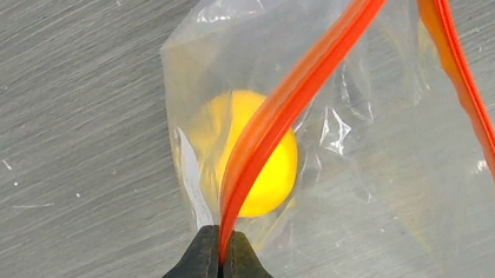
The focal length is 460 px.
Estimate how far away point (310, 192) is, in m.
0.349
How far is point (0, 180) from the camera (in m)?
0.385
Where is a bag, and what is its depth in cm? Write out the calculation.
Location: (334, 138)
Opposite edges: (176, 168), (475, 88)
Size in pixels = √((475 − 176)² + (168 − 88)²) = 310 px
Physical size ≈ 22.6 cm
Distance = focal length × physical size ÷ size in pixels = 460 × 22.6 ÷ 310 = 33.5 cm
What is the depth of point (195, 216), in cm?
36.4
